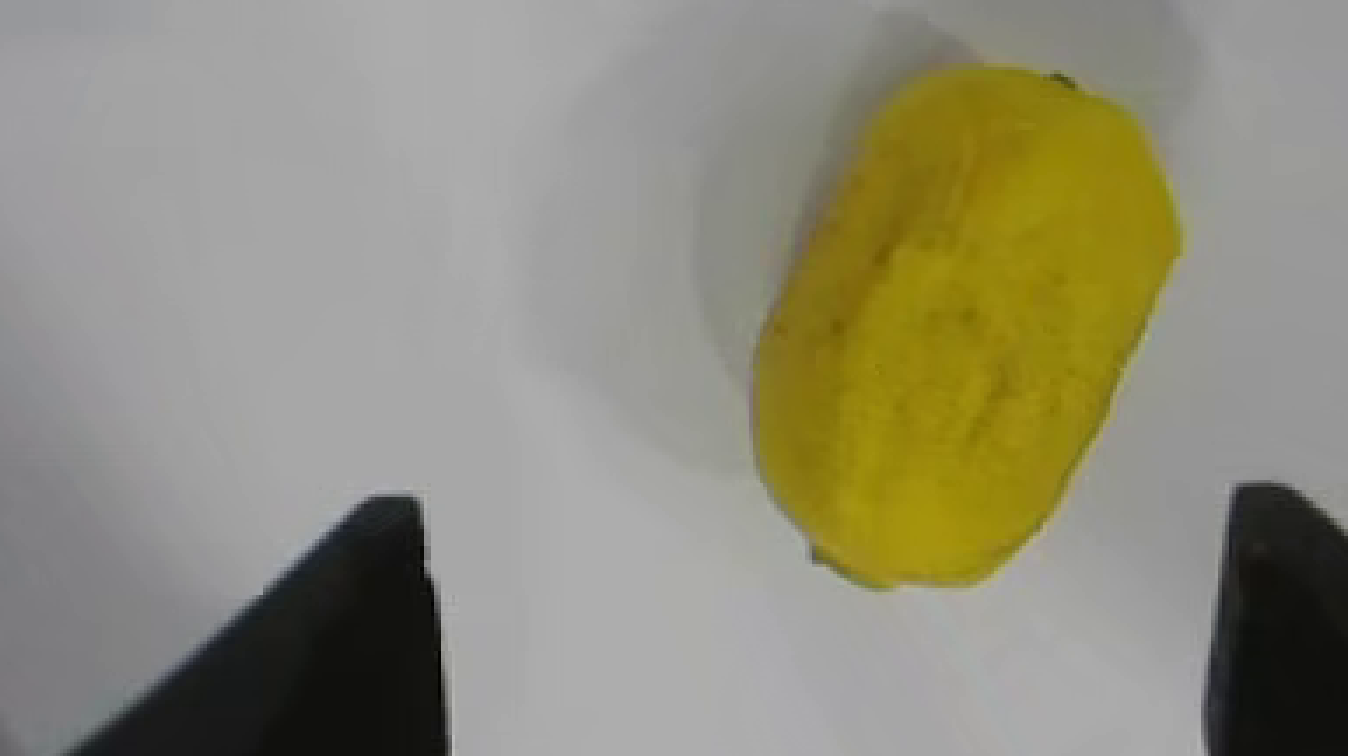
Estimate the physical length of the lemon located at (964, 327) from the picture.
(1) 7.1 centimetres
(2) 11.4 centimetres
(1)

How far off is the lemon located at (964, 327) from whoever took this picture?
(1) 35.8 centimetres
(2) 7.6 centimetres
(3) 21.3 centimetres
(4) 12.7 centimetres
(3)

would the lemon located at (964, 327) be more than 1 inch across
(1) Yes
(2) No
(1)

